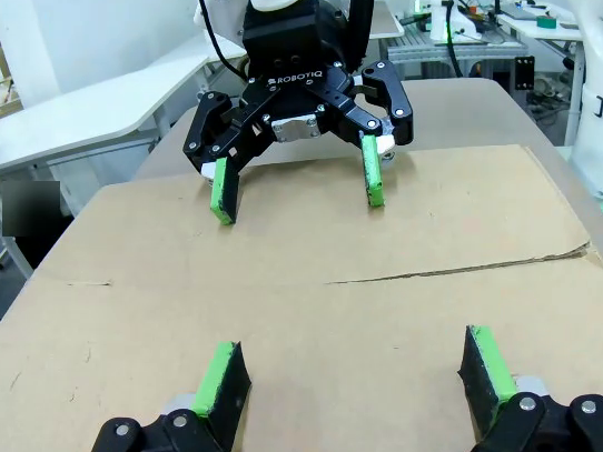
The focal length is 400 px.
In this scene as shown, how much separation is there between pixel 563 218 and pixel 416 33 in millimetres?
1694

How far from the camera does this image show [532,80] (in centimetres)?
144.7

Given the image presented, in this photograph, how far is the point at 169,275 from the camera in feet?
0.736

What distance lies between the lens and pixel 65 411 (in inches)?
6.07

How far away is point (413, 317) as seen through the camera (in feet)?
0.563

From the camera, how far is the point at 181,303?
0.667ft

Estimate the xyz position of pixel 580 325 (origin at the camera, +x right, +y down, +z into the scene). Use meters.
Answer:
(0.122, 0.044, 0.143)

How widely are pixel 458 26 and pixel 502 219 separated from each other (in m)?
1.552

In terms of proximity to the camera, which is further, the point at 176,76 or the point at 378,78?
the point at 176,76

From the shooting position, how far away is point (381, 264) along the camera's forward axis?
0.203 meters

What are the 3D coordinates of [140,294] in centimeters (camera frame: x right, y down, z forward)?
(-9.1, 3.8, 21.3)

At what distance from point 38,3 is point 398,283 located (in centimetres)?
184.8

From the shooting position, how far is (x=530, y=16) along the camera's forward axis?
1618mm

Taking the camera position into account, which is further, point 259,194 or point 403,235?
point 259,194

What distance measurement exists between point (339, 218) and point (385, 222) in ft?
0.092

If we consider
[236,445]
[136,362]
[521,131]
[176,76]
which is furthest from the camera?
[176,76]

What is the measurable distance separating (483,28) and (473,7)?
30.4 centimetres

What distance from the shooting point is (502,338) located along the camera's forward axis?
0.150 meters

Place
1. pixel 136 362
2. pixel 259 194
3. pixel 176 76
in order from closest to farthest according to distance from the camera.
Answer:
pixel 136 362 < pixel 259 194 < pixel 176 76

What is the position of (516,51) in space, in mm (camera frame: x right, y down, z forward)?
(880, -735, 1394)

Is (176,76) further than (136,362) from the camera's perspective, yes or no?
Yes

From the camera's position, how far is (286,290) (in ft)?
0.655

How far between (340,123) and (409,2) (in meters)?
2.190
